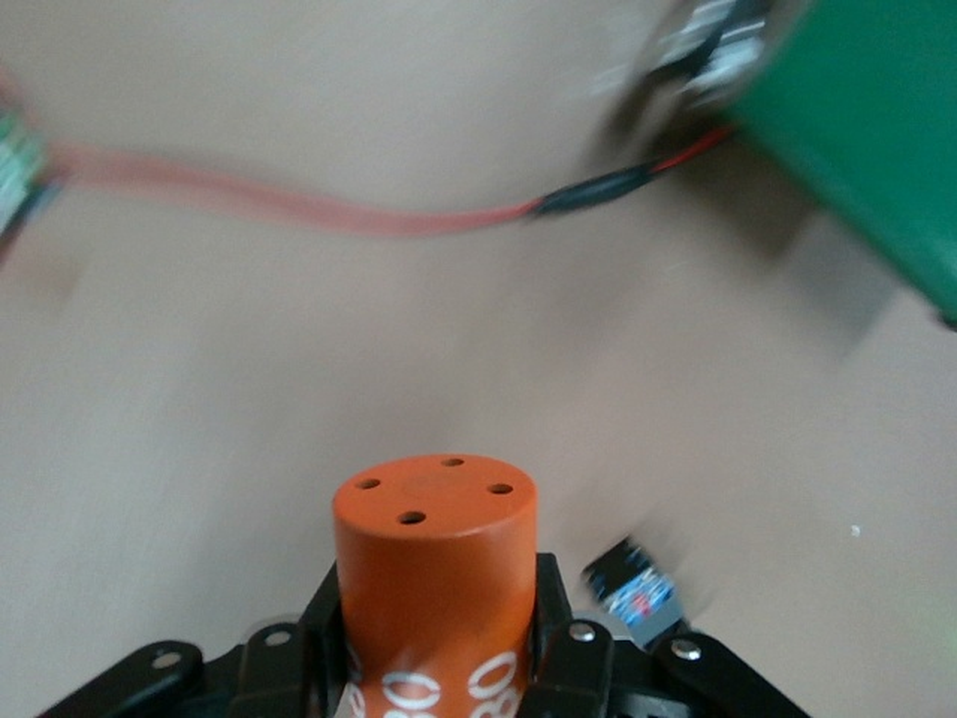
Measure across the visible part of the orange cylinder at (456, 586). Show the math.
Physical size: about 4.0 cm
Edge pixels: (340, 586), (534, 586)
Size in the image = 534 - 340 = 194 px
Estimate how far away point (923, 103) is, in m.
0.211
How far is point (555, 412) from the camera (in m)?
0.286
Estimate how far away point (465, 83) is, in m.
0.241
